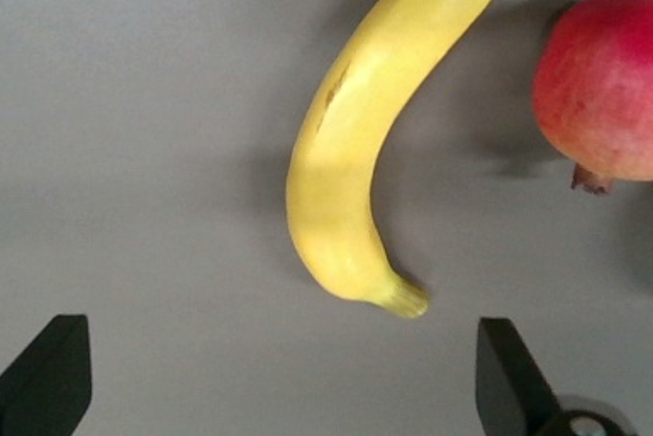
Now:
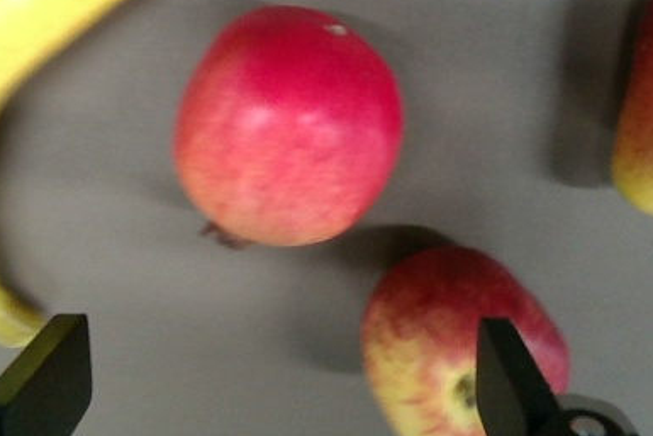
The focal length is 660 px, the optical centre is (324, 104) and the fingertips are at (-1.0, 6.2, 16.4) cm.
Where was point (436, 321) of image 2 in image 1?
out of view
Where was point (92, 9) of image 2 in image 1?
[465, 28]
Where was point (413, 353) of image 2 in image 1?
out of view
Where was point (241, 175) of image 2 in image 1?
[637, 122]
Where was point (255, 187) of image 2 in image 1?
[649, 129]
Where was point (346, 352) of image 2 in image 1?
out of view
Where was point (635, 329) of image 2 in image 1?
out of view
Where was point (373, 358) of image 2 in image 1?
out of view
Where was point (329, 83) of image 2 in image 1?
out of view
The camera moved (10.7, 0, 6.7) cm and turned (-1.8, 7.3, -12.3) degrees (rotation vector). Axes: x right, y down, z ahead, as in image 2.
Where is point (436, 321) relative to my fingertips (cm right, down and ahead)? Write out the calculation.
Same point in image 1: out of view, so can't triangulate
Depth by eye ≈ 22.7 cm
Right of the camera = (x - centre x) × depth / focal length = (436 - 324) × 22.7 / 660 = 3.9 cm
Down from the camera = (y - centre y) × depth / focal length = (321 - 104) × 22.7 / 660 = 7.5 cm
Offset = (right, down, depth) - fingertips = (3.9, 7.5, 22.7) - (-1.0, 6.2, 16.4) = (4.9, 1.3, 6.3) cm
Would closing now pinch that exact spot? no
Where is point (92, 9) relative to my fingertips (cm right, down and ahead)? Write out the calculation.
Same point in image 1: (465, 28)
Lens distortion: small
Without the rotation = (465, 28) rotated by (1.8, -7.3, 12.3) degrees = (395, 31)
Shift in x = 395 - 92 = 303 px
Pixels from centre = 395 - 324 = 71 px
Depth = (focal length × move right - pixels from centre × move ahead) / shift = (660 × 10.7 - 71 × 6.7) / 303 = (7062 - 475.7) / 303 = 6586.3 / 303 = 21.7 cm
Right of the camera = (x - centre x) × depth / focal length = (92 - 324) × 21.7 / 660 = -7.6 cm
Down from the camera = (y - centre y) × depth / focal length = (9 - 104) × 21.7 / 660 = -3.1 cm
Offset = (right, down, depth) - fingertips = (-7.6, -3.1, 21.7) - (-1.0, 6.2, 16.4) = (-6.6, -9.3, 5.3) cm
Would closing now pinch that exact spot? no
